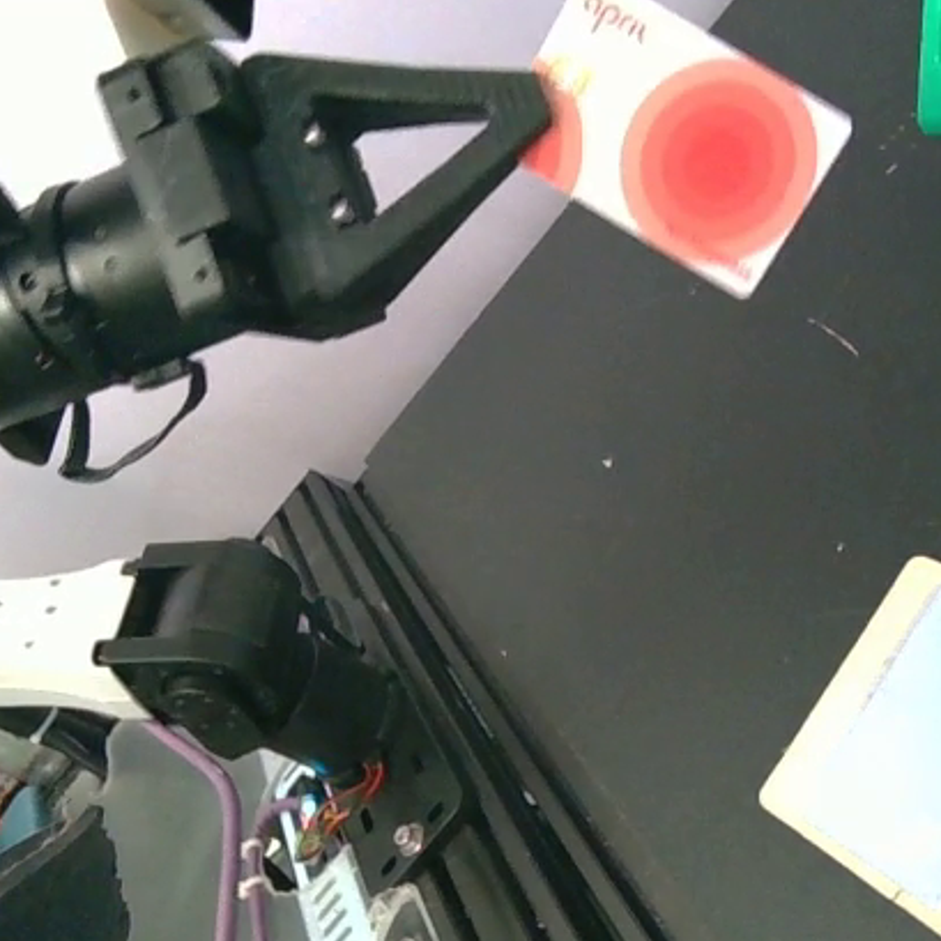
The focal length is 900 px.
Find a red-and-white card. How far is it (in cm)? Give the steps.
Location: (677, 136)
Edge pixels: (538, 54), (801, 211)
Size in pixels = sqrt((801 - 538)**2 + (211 - 54)**2) = 306 px
Real size ~ 8.4 cm
Distance = focal length * real size / size in pixels = 900 * 8.4 / 306 = 24.7 cm
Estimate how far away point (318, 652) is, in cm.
44.5
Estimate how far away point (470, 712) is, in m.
0.462
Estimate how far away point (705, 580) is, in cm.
39.2
